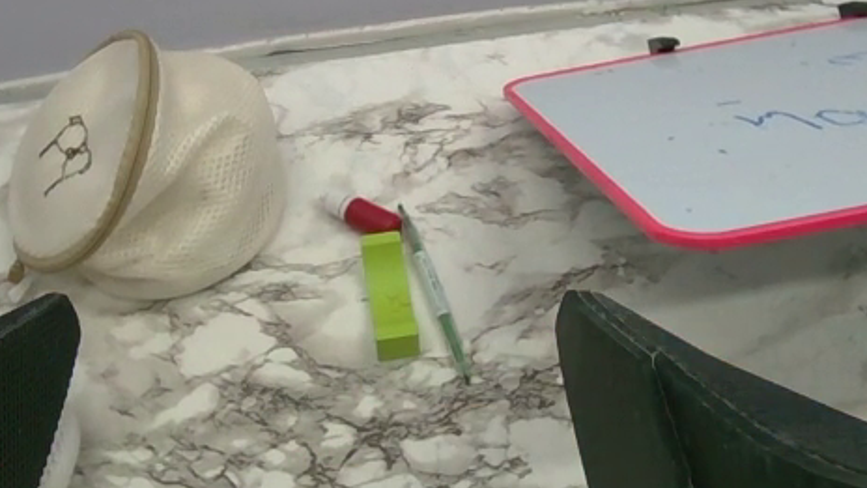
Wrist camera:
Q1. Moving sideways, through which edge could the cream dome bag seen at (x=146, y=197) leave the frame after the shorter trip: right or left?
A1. Left

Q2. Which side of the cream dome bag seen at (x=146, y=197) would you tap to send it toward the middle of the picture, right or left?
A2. Left

